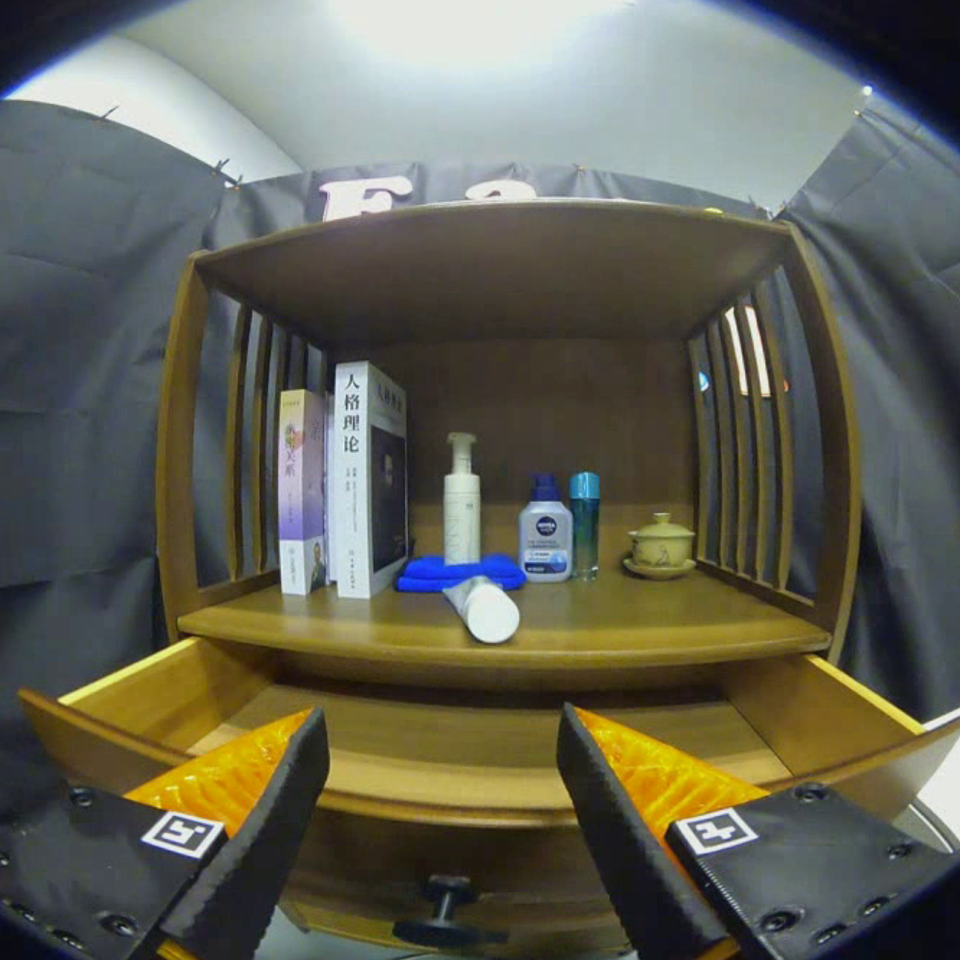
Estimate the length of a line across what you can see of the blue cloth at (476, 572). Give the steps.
True size ≈ 12.7 cm
Edge pixels: (402, 574), (522, 571)
Size in the image = sqrt((522 - 402)^2 + (574 - 571)^2) = 120 px
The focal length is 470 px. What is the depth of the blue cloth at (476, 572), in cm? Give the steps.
Distance from the camera = focal length * true size / size in the image = 470 * 12.7 / 120 = 49.7 cm
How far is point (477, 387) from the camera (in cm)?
64.4
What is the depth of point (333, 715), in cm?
40.3
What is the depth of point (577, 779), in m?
0.117
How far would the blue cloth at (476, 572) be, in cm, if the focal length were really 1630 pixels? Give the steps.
Distance from the camera = focal length * true size / size in the image = 1630 * 12.7 / 120 = 172.5 cm
